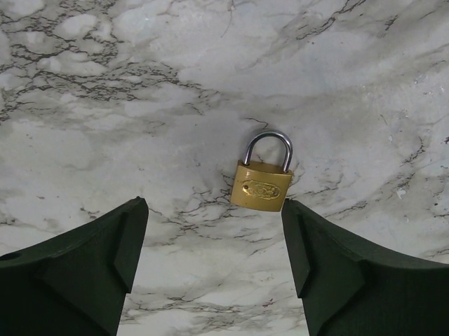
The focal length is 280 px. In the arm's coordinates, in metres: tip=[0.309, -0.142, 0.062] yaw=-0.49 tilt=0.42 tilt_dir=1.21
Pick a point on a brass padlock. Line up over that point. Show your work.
Brass padlock: at (261, 183)
Spot straight below the gripper: (221, 168)
Error right in the picture ≈ 0.028 m
Error up in the picture ≈ -0.006 m
Picture right, in the arm's axes = (cos(yaw), sin(yaw)) = (cos(-0.49), sin(-0.49)) = (0.882, -0.471)
Picture up, in the arm's axes = (-sin(yaw), cos(yaw)) = (0.471, 0.882)
Move = error right × picture right + error up × picture up = 0.028 × (0.882, -0.471) + (-0.006) × (0.471, 0.882) = (0.022, -0.018) m
Goal = tip + move = (0.309, -0.142) + (0.022, -0.018) = (0.331, -0.160) m
Distance to move = √(0.022² + (-0.018)²) = 0.028 m
Lined up to begin with (within 0.02 m)? 0.028 ≥ 0.02, so no
